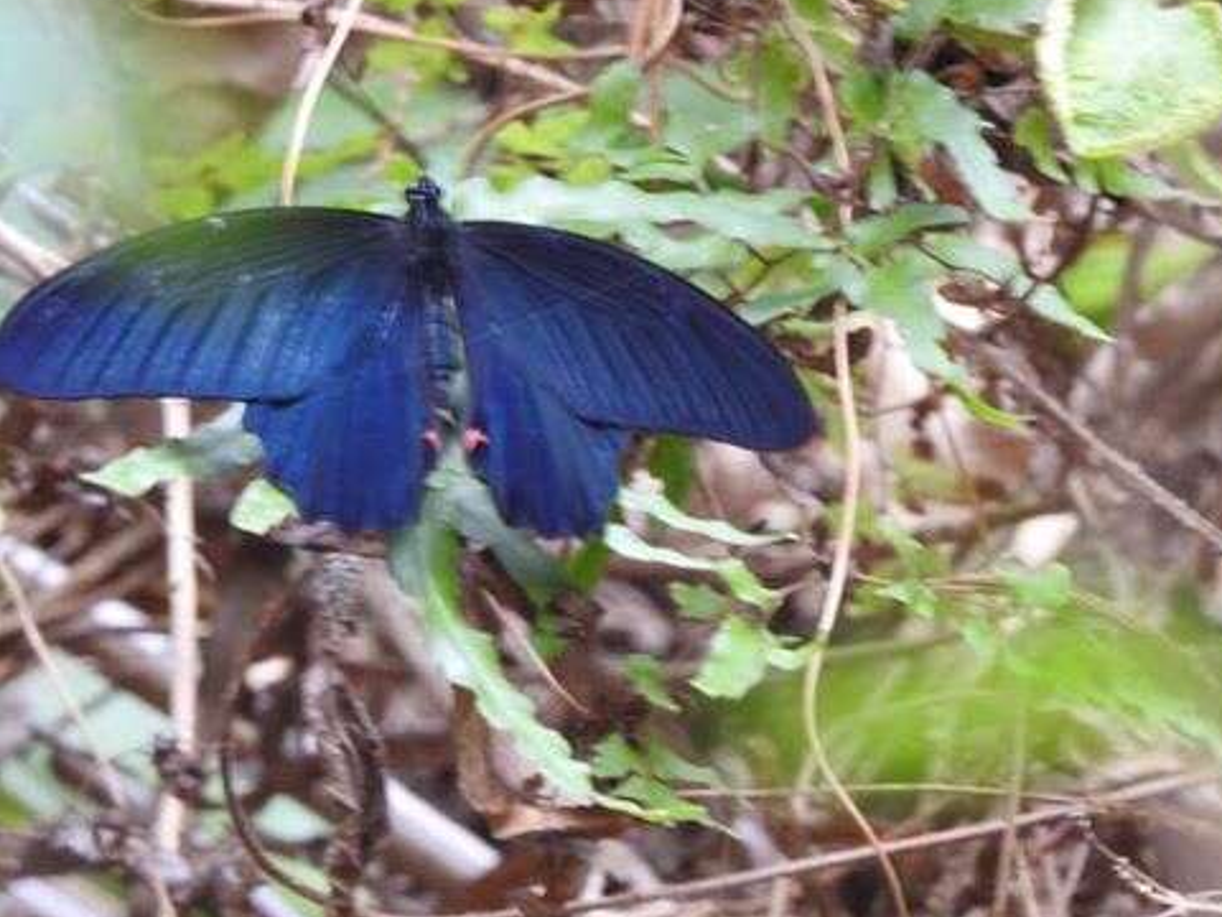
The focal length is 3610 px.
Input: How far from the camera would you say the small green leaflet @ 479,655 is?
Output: 19.1 inches
